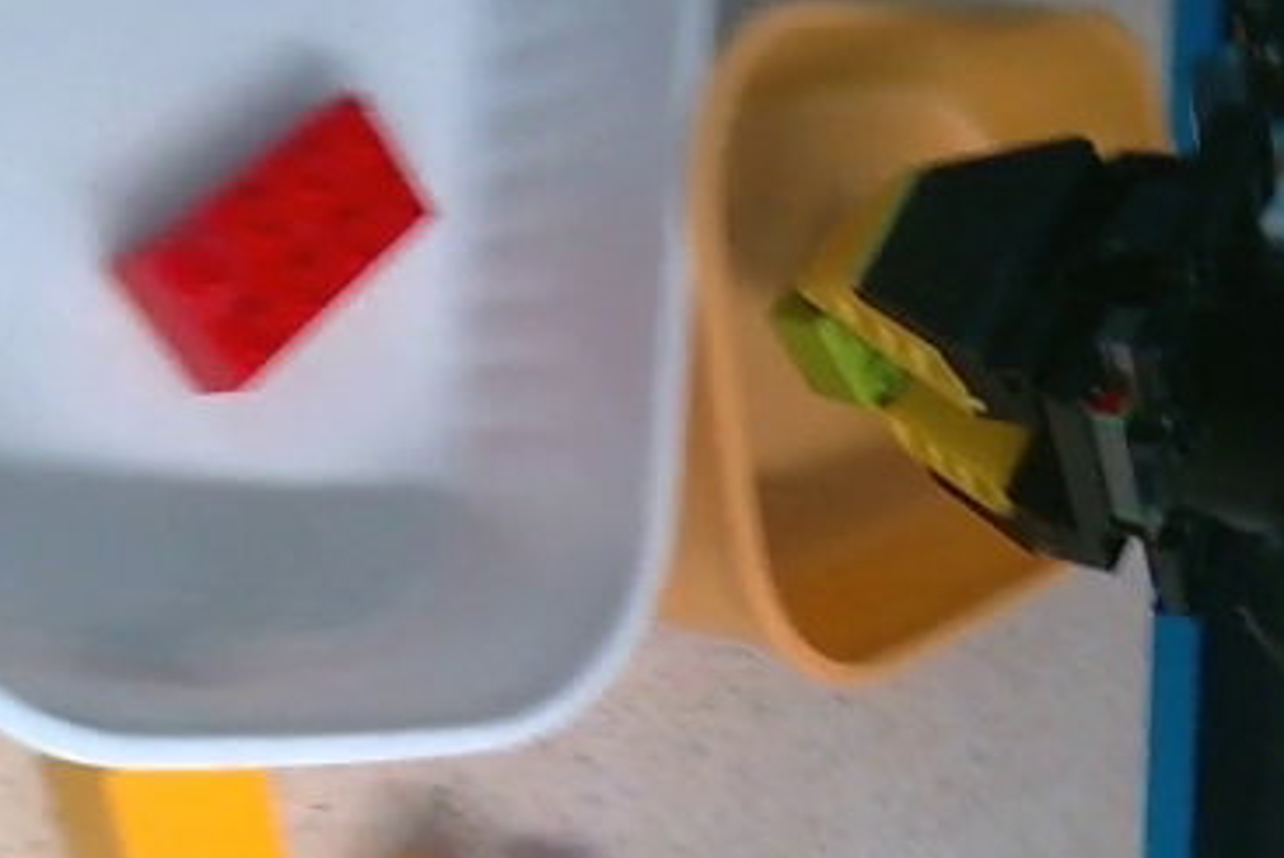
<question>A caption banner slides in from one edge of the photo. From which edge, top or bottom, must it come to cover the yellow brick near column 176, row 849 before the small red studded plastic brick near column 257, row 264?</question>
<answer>Bottom.</answer>
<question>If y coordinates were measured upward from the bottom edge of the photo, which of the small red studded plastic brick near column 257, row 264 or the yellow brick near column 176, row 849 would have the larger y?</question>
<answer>The small red studded plastic brick.</answer>
